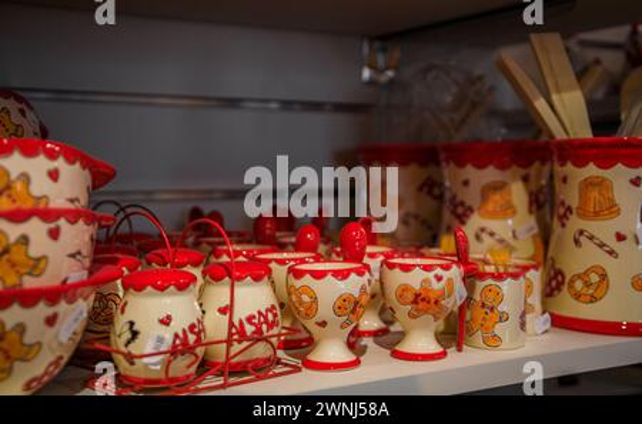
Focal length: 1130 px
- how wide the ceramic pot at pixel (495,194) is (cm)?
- 11.9 cm.
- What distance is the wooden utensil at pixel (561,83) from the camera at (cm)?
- 107.9 cm.
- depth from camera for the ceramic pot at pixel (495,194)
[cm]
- 112.1 cm.
